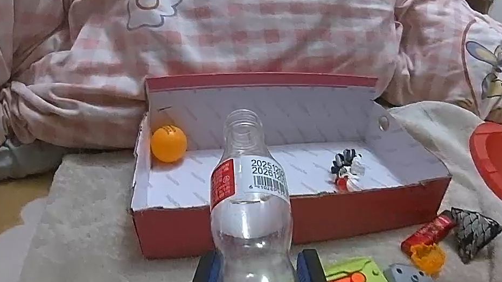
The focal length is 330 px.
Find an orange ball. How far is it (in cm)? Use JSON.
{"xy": [168, 145], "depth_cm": 33.6}
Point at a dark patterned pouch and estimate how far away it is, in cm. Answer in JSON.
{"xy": [473, 232], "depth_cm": 24.7}
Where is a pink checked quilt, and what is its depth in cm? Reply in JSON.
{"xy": [250, 16], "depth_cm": 34.7}
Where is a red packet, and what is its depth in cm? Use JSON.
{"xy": [428, 232], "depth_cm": 26.5}
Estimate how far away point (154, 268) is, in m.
0.234
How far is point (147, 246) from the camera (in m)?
0.233
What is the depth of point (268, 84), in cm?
35.6
